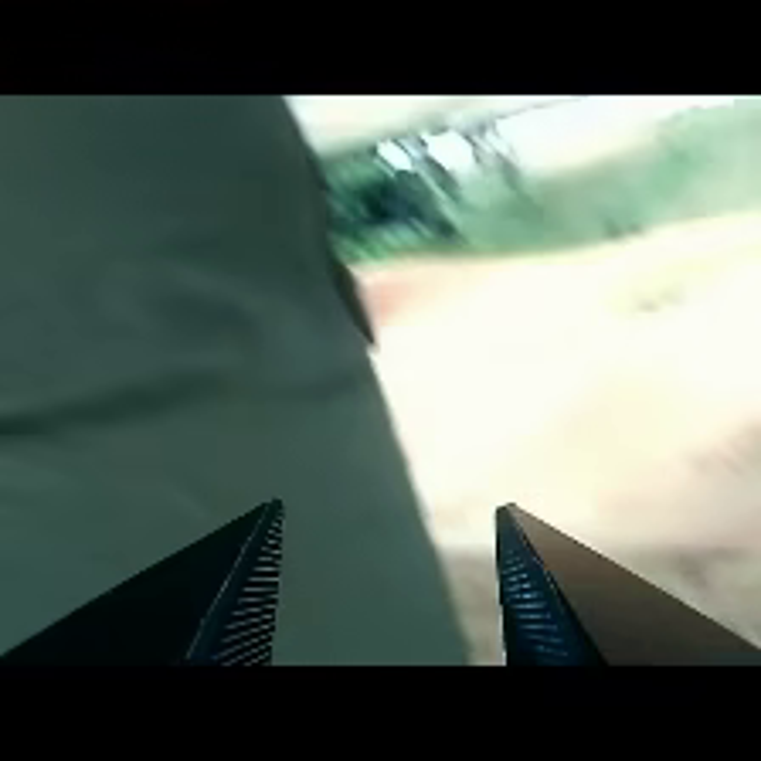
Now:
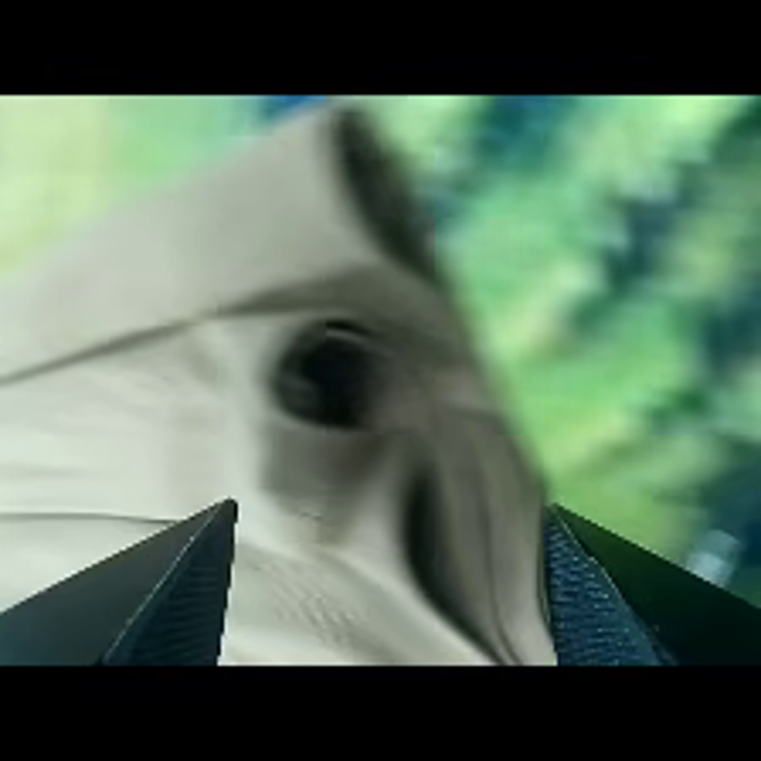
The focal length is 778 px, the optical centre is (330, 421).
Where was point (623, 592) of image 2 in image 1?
on the gripper
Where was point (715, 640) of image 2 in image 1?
on the gripper
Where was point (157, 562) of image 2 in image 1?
on the gripper
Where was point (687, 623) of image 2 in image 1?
on the gripper
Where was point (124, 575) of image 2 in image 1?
on the gripper
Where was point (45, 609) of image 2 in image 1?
on the gripper
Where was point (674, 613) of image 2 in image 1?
on the gripper
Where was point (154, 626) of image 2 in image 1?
on the gripper
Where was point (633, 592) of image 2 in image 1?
on the gripper
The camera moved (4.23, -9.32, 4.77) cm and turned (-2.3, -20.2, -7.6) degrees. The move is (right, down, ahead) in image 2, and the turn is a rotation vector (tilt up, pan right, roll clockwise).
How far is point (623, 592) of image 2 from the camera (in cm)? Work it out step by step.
In image 1: it moves with the camera, so can't triangulate
Depth by eye ≈ 14.0 cm
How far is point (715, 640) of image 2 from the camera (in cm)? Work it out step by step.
In image 1: it moves with the camera, so can't triangulate
Depth by eye ≈ 11.2 cm
